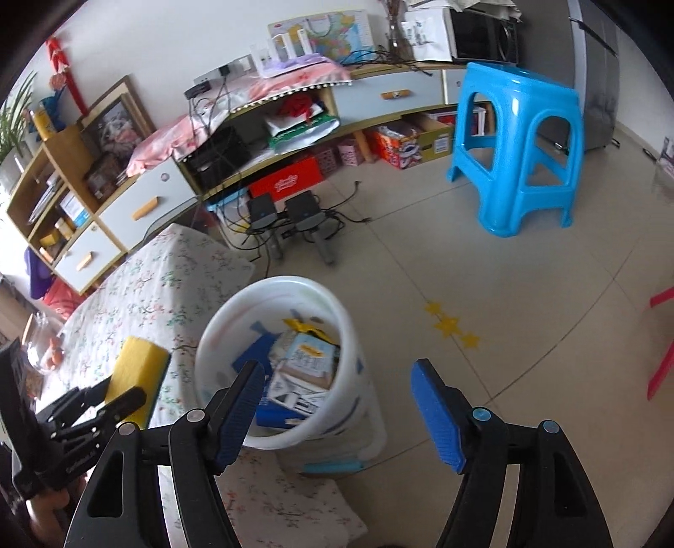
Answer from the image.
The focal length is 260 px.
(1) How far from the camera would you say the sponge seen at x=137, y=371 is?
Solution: 17.4 centimeters, roughly.
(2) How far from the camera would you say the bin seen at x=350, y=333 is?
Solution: 23.4 centimeters, roughly.
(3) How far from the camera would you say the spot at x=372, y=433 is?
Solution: 34.1 centimeters, roughly.
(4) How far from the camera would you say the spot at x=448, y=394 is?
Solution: 8.3 centimeters, roughly.
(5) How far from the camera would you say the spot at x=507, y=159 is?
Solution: 48.0 centimeters, roughly.
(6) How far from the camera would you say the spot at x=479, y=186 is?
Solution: 62.4 centimeters, roughly.
